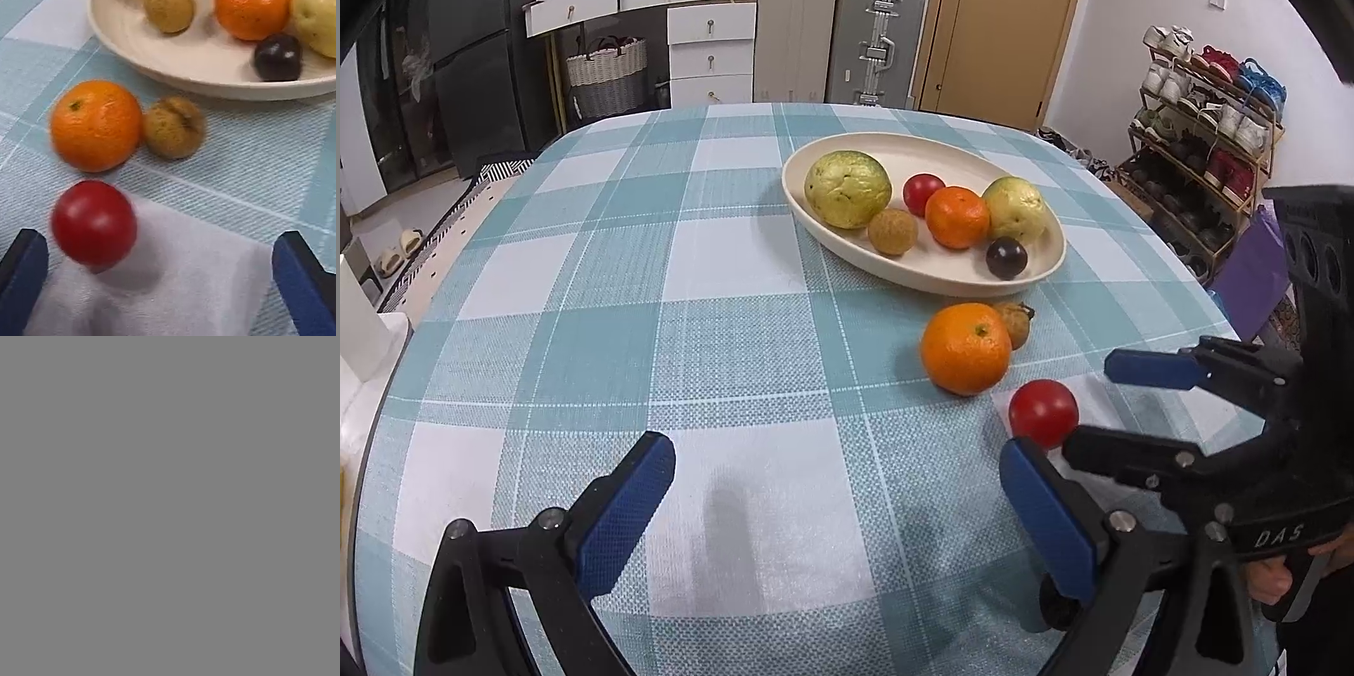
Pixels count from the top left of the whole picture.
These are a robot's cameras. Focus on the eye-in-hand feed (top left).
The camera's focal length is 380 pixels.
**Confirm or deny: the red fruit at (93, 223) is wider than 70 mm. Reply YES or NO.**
NO

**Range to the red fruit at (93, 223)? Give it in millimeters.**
About 131 mm

